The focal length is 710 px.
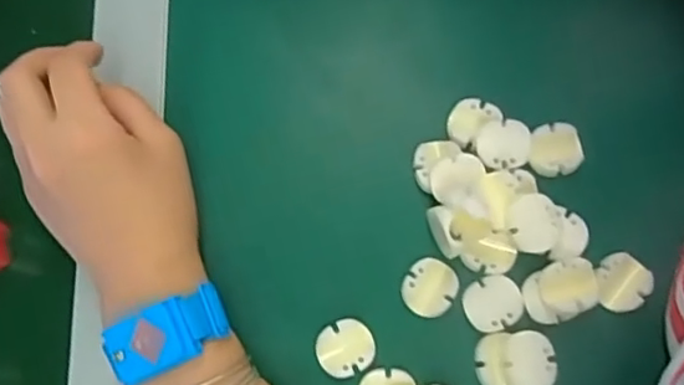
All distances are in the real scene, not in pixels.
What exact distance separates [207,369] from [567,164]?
0.201 m

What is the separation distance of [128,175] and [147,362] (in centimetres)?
7.8

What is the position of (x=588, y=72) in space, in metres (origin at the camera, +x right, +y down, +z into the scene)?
(0.138, -0.067, 0.395)

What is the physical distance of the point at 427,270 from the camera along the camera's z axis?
35.0 cm

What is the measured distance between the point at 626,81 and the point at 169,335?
0.273 metres

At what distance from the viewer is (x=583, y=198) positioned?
1.258 ft

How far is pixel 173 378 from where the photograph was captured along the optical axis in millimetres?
293

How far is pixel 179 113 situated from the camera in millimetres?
414

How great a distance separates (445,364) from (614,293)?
0.089m

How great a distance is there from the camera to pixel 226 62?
16.87 inches

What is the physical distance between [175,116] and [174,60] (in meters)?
0.036

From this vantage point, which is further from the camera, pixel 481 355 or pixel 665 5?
pixel 665 5

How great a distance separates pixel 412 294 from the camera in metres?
0.347

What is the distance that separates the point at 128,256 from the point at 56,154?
5.2cm

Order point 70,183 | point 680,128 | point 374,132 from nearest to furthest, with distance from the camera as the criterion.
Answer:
point 70,183 → point 680,128 → point 374,132

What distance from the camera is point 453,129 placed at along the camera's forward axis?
0.365m

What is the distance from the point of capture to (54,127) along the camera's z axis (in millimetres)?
296

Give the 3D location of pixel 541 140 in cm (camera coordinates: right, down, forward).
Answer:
(10.1, -2.6, 35.9)

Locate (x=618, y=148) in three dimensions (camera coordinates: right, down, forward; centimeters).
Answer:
(15.0, -2.4, 38.3)

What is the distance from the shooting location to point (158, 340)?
0.288 meters

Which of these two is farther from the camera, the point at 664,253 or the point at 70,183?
the point at 664,253

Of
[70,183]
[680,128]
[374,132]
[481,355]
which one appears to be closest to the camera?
[70,183]

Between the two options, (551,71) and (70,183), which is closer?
(70,183)
